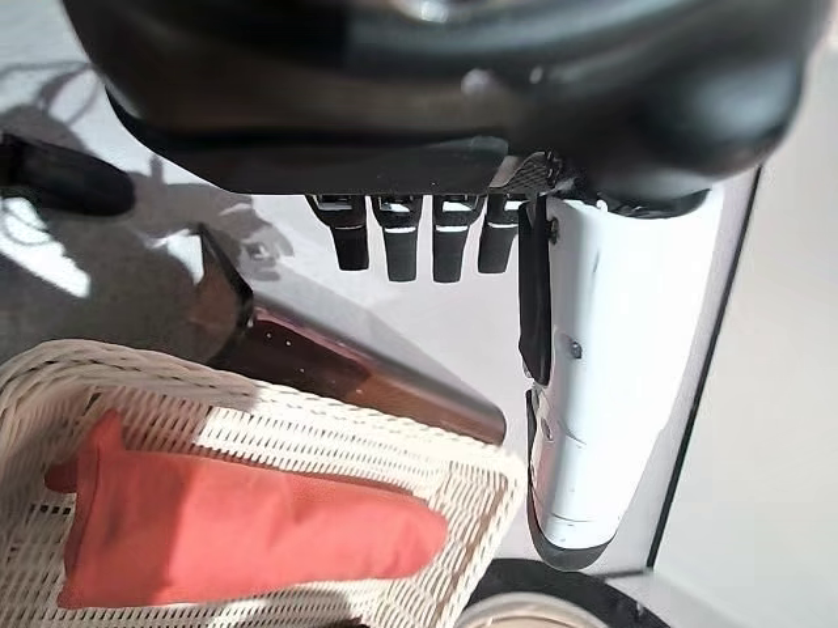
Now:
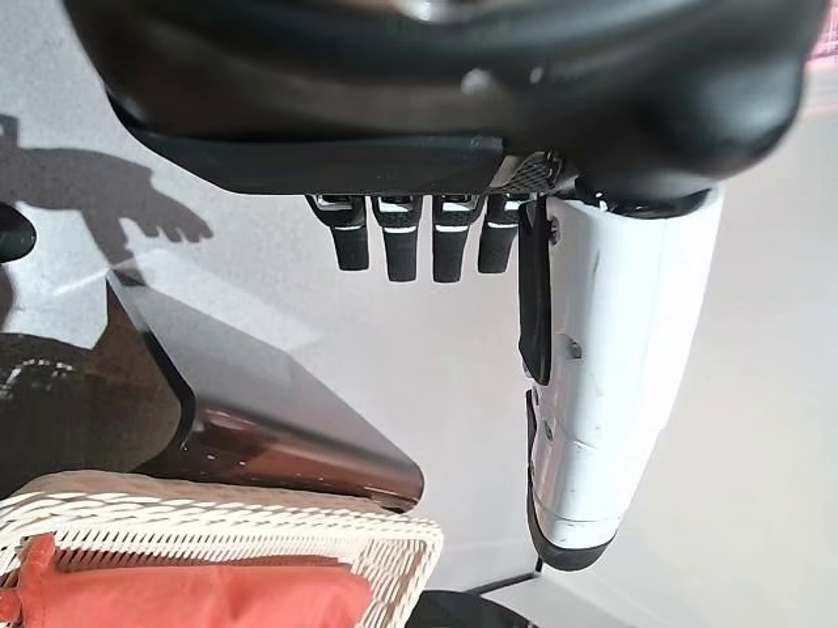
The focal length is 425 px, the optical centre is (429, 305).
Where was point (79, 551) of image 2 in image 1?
[149, 436]
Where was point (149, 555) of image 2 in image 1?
[218, 451]
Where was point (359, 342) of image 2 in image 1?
[440, 302]
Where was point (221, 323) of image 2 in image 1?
[304, 277]
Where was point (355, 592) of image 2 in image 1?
[430, 523]
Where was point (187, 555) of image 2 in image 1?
[256, 458]
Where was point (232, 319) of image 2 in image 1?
[314, 275]
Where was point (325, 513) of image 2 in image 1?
[387, 417]
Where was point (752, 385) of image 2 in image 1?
out of view
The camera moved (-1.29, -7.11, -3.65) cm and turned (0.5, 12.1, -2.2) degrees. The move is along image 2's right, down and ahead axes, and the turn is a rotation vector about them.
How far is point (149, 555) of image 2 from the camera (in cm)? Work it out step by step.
Match in image 1: (218, 451)
Lens distortion: small
Corrected for the turn = (218, 451) rotated by (-0.5, -12.1, 2.2) degrees = (83, 466)
Disparity in y = 466 − 555 = -89 px
Pixels from centre = 466 − 305 = 161 px
Depth = (focal length × move down − pixels from centre × move ahead) / disparity = (425 × (-7.11) − 161 × (-3.65)) / (-89) = (-3021.75 − (-587.65)) / (-89) = -2434.1 / (-89) = 27.3 cm
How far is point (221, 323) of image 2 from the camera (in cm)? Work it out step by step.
Match in image 1: (304, 277)
Lens distortion: small
Corrected for the turn = (304, 277) rotated by (-0.5, -12.1, 2.2) degrees = (200, 271)
Disparity in y = 271 − 323 = -52 px
Pixels from centre = 271 − 305 = -34 px
Depth = (focal length × move down − pixels from centre × move ahead) / disparity = (425 × (-7.11) − (-34) × (-3.65)) / (-52) = (-3021.75 − 124.1) / (-52) = -3145.85 / (-52) = 60.5 cm
